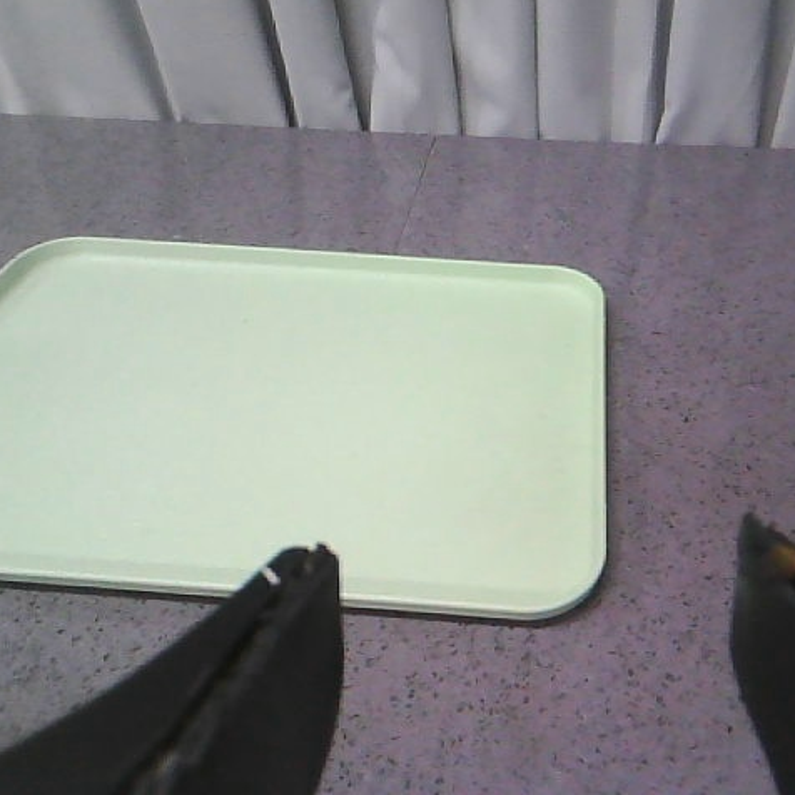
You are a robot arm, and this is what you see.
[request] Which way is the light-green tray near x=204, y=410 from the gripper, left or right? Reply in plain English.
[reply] Relative to the end effector, the light-green tray falls on the left.
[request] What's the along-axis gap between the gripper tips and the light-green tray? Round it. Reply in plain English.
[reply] To be level with the light-green tray, the gripper must still advance 30cm.
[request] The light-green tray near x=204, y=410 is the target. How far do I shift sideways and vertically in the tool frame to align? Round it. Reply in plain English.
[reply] To line the gripper up with the light-green tray near x=204, y=410 in its own frame, it should move 17cm left and 10cm down.
